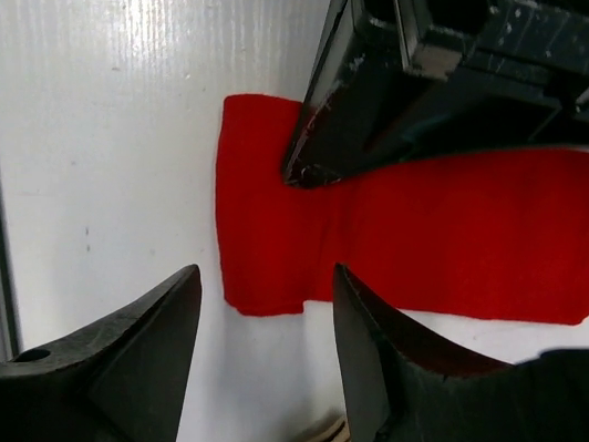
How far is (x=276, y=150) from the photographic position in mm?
176

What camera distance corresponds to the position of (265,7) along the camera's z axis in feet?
0.556

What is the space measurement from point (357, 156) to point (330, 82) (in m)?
0.040

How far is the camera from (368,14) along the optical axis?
0.316 ft

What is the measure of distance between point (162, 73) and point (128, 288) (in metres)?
0.093

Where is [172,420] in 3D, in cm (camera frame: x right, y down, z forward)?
(-3.2, 5.2, 11.2)

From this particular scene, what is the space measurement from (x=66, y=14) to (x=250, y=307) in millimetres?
139

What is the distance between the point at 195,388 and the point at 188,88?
137 millimetres

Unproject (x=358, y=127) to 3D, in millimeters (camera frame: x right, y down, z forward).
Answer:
(20, -29, 138)

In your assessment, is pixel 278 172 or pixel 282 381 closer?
pixel 278 172

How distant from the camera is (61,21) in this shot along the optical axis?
0.164m

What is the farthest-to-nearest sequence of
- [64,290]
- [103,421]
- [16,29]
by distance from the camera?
[64,290] → [16,29] → [103,421]

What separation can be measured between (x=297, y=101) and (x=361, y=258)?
2.82 inches

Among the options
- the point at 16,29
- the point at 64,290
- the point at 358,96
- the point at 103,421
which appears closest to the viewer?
the point at 103,421

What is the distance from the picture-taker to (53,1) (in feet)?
0.531

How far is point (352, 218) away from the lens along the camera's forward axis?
7.36 inches

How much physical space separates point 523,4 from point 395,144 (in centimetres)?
7.1

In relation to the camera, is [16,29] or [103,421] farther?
[16,29]

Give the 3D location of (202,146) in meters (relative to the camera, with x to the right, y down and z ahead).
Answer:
(-0.038, -0.031, 0.179)

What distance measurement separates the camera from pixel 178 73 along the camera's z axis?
0.565 ft

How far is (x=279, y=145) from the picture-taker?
0.176m

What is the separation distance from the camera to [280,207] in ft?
0.595
